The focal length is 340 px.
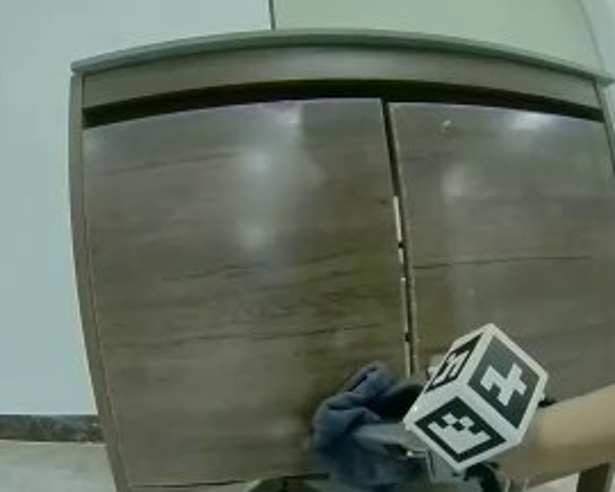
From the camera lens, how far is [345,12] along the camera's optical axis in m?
1.194

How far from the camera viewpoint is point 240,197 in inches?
14.90

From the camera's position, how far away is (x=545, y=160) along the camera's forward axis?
43.0 cm

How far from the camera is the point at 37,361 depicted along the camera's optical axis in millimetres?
794

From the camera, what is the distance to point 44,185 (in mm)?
859

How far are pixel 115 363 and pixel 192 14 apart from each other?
108.4cm

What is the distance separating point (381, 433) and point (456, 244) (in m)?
0.235

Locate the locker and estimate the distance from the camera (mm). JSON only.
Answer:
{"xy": [224, 83], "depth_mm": 390}

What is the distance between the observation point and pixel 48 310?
0.818 m

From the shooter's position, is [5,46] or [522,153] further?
[5,46]

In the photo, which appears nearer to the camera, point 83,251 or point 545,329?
point 83,251

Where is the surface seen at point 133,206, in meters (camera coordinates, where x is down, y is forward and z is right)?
(-0.050, 0.361, -0.194)

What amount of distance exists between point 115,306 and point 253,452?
236 mm

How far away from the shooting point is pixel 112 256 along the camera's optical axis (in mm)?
352

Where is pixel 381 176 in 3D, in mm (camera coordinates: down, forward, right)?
(-81, 400, 85)

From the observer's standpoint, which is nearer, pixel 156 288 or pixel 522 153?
pixel 156 288

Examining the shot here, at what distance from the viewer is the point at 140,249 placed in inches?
14.06

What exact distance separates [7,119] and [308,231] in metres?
1.139
